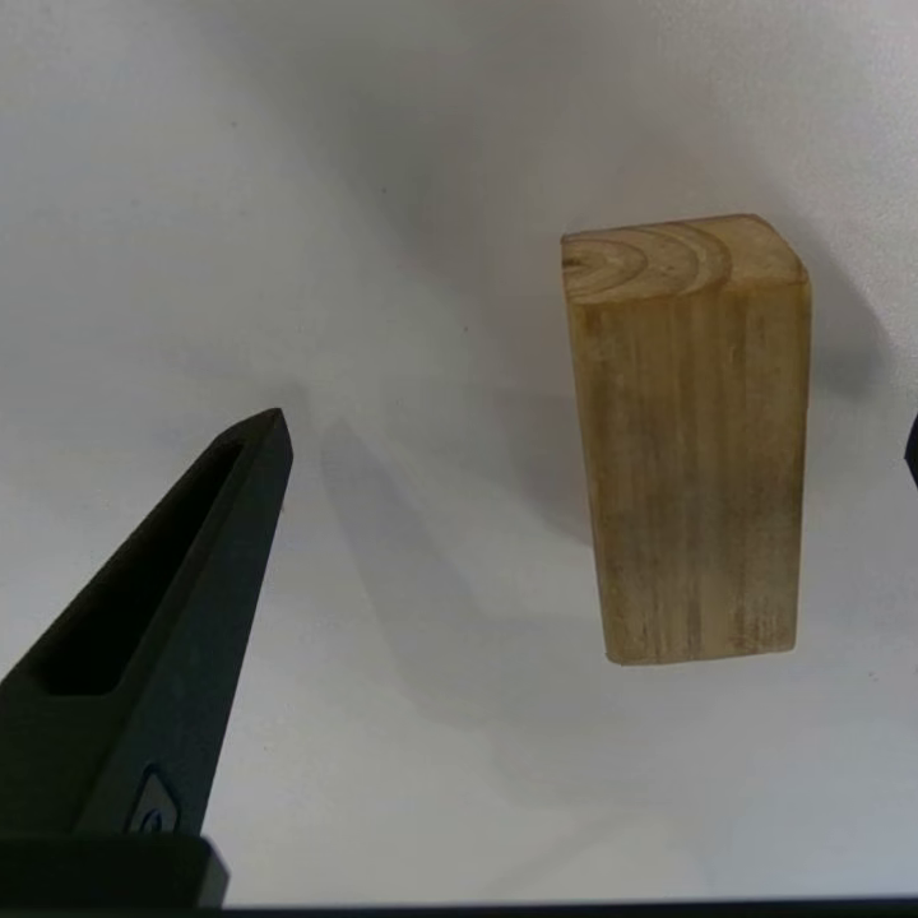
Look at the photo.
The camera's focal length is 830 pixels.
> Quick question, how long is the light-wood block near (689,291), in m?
0.065 metres.
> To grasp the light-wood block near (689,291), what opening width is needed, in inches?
1.1 inches.
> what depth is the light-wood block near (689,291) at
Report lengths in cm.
9.8 centimetres.
